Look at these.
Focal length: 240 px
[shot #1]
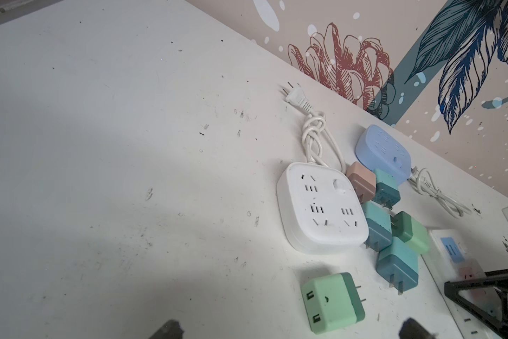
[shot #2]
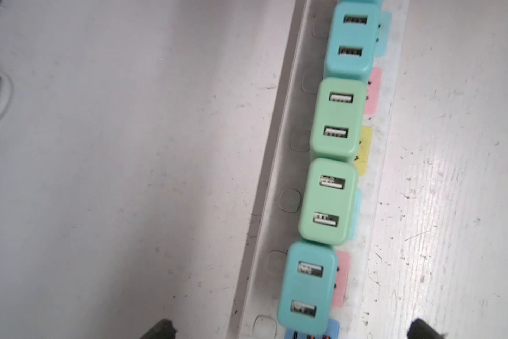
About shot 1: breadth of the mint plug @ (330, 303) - 49 mm.
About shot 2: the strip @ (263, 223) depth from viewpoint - 170 mm.
